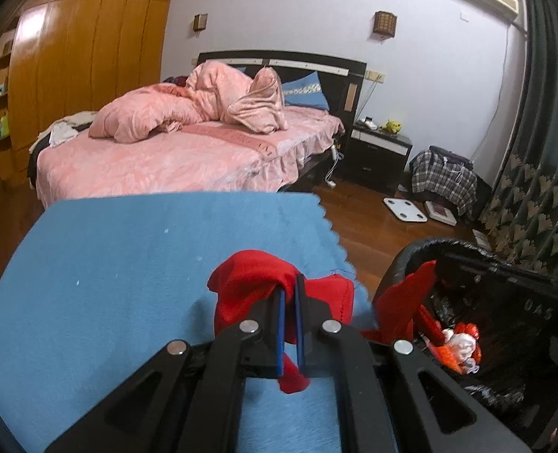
The depth of the surface at column 116, row 83 is 2.0 m.
In the real scene, the surface at column 238, row 116 and the surface at column 411, row 198 are separated by 1.6 m, point to point.
When the surface at column 453, row 227 and the surface at column 131, row 219 are compared by camera distance, the farther is the surface at column 453, row 227.
The depth of the surface at column 411, row 198 is 1.7 m.
The surface at column 238, row 116 has a depth from the camera of 0.9 m.
The picture puts the surface at column 326, row 29 at a depth of 1.5 m.
From the viewpoint of this photo, the surface at column 362, row 221 is 1.4 m away.
